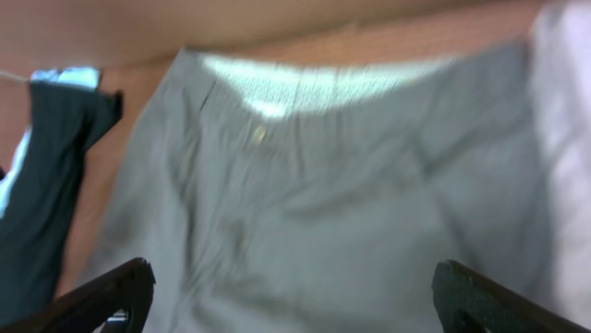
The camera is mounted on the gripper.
1. Where does the button sit laterally compared with the fingertips, in inches? Number only. Positive means left.
1.6
2. how far till the fingertips are even with the button
[inches] Number only.
10.5
3. Where along the depth axis is the grey cloth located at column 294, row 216, counting from the camera, in inches? Number only.
12.3
